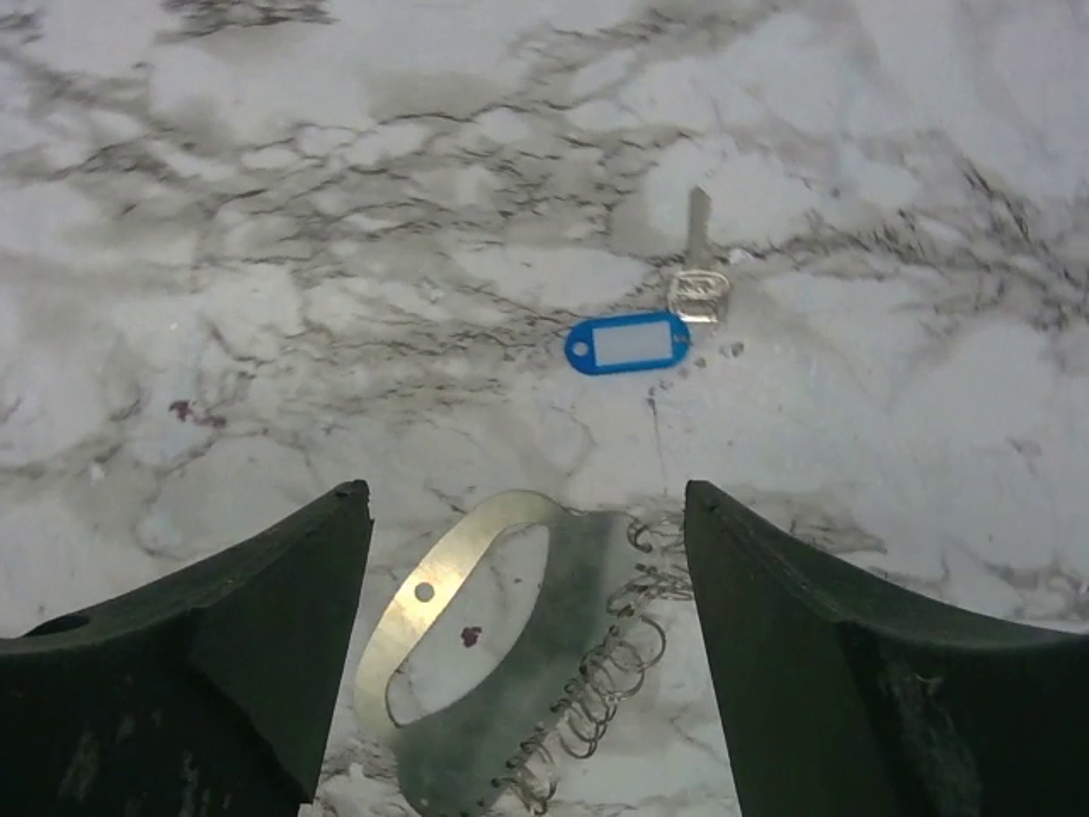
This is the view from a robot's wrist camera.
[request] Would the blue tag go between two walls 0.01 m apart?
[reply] nope
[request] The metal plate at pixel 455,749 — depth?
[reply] approx. 0.275 m
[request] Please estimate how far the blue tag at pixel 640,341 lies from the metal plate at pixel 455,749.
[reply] approx. 0.184 m
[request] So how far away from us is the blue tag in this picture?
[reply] approx. 0.262 m
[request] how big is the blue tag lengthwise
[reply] approx. 0.049 m
